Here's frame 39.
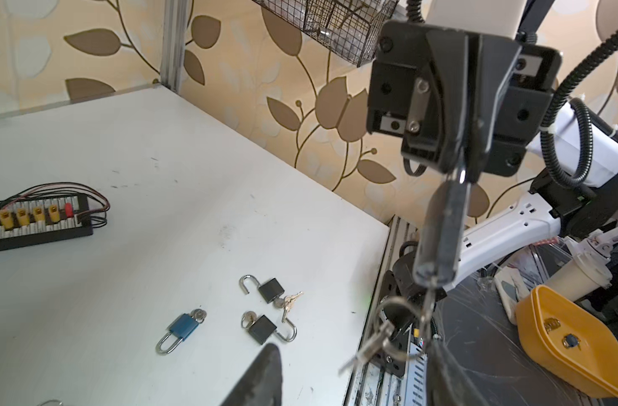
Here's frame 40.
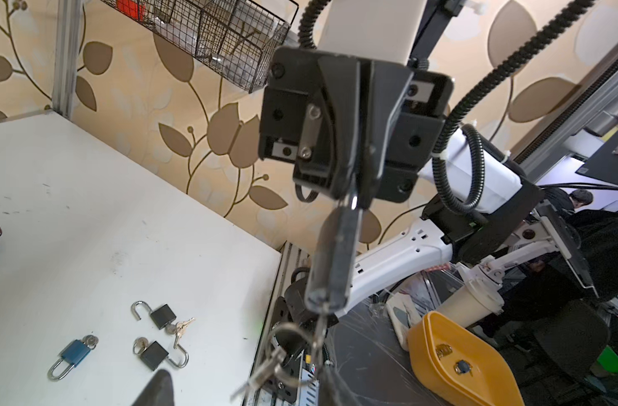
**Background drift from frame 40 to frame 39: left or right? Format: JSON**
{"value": "right"}

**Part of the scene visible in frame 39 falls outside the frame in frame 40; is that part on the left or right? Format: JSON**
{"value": "left"}

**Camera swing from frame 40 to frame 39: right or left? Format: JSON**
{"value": "left"}

